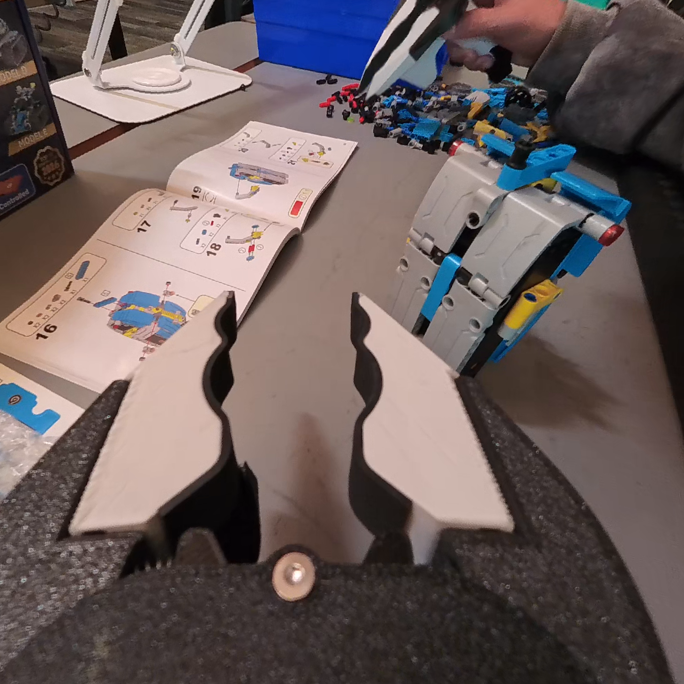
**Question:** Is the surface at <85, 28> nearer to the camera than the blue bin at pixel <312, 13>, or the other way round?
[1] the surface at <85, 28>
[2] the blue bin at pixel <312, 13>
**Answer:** [2]

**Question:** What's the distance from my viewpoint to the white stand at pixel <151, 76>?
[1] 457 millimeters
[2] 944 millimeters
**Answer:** [1]

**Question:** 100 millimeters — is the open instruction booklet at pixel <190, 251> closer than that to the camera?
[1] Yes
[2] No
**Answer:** [2]

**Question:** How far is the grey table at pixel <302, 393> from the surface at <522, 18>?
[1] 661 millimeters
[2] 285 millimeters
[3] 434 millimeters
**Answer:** [3]

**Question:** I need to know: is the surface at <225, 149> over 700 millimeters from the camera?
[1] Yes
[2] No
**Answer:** [2]

